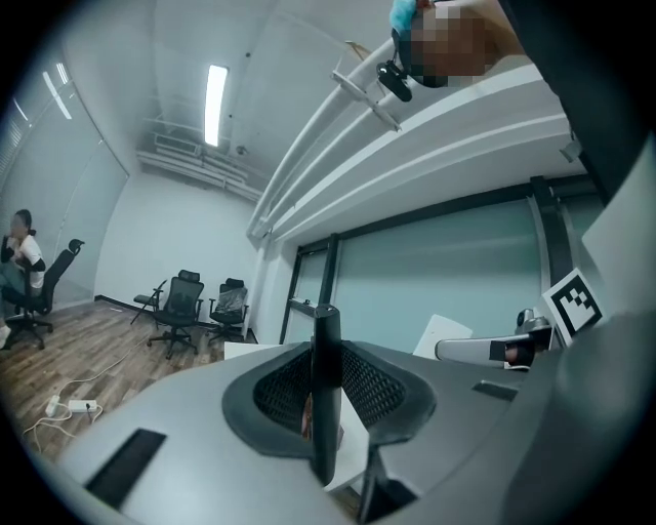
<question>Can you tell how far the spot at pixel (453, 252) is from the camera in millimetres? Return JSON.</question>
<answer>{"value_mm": 782}</answer>
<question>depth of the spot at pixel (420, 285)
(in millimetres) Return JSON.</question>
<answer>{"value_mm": 916}</answer>
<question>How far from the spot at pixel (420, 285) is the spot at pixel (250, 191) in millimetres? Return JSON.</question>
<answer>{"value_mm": 3040}</answer>
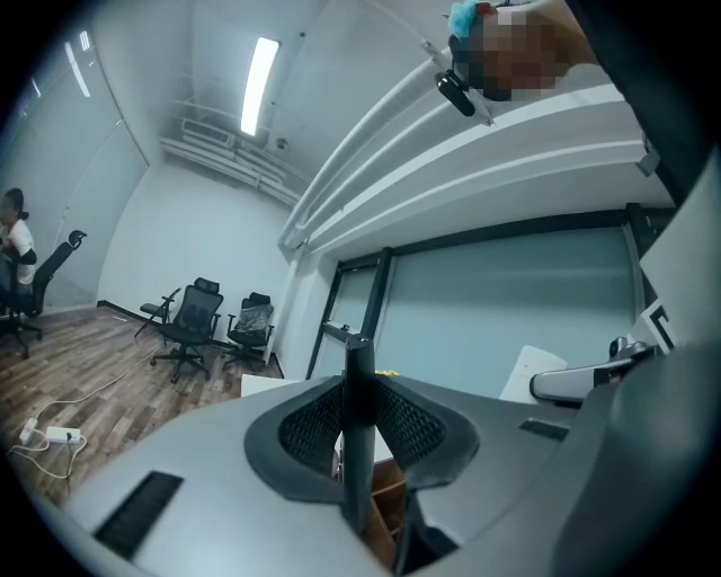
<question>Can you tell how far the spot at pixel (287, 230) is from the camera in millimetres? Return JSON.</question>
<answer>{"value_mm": 2143}</answer>
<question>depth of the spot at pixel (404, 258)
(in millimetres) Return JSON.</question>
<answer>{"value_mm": 1438}</answer>
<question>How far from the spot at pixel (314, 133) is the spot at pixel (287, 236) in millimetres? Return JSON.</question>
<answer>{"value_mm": 1508}</answer>
